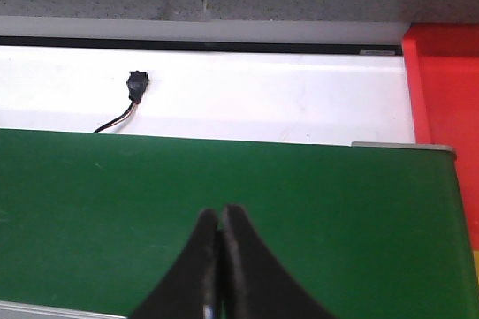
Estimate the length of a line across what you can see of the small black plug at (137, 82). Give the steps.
Physical size ≈ 3.7 cm
Edges: (131, 100), (141, 71)
Size in pixels = √((141 - 131)² + (100 - 71)²) = 31 px
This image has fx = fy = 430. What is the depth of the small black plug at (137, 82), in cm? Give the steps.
Distance from the camera = focal length × physical size / size in pixels = 430 × 3.7 / 31 = 51.3 cm
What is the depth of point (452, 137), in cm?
42.9
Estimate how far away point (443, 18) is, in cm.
44.2
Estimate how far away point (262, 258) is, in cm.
8.5
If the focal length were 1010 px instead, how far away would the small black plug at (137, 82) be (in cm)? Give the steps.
Distance from the camera = focal length × physical size / size in pixels = 1010 × 3.7 / 31 = 120.5 cm
